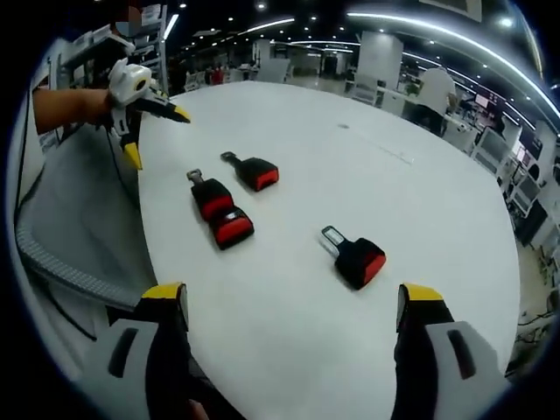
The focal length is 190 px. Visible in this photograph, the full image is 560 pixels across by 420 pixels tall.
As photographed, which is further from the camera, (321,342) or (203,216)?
(203,216)

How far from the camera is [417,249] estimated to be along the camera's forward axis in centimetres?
24.2

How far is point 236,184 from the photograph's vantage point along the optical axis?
13.14 inches

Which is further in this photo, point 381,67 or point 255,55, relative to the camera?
point 255,55

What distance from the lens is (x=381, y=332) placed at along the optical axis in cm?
15.7

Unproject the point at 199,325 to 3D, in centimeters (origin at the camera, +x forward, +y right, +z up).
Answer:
(15.6, -9.2, -12.4)

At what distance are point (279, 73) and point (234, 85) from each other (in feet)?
1.408

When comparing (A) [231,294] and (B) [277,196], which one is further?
(B) [277,196]

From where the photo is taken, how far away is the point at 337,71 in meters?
3.506

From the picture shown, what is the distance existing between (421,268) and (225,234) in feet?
0.935

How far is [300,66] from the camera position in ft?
13.038

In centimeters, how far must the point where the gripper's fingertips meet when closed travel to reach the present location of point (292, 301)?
7.4

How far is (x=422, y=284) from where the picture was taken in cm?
19.7

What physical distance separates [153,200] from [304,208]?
0.282m

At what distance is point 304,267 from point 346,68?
490.1 centimetres

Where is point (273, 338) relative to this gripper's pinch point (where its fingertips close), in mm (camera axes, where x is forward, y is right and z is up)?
(31, -16, -69)

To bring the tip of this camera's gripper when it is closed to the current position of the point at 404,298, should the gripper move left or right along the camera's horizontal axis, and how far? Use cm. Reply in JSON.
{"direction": "right", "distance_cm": 6.1}

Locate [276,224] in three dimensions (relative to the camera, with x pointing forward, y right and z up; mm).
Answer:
(269, -12, -21)

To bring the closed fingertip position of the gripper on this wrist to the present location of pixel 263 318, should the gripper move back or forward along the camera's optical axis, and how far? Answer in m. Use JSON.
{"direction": "forward", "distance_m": 0.046}

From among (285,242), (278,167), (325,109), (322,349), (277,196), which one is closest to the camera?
(322,349)

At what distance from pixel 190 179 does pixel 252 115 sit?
0.438 metres

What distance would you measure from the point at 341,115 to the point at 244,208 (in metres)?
0.677

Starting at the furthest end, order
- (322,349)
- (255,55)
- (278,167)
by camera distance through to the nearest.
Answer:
(255,55)
(278,167)
(322,349)

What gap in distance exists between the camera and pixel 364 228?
0.889ft

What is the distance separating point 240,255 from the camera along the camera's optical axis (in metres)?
0.226

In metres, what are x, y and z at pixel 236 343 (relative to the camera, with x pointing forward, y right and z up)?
(0.148, -0.049, -0.135)

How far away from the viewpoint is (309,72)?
12.907ft
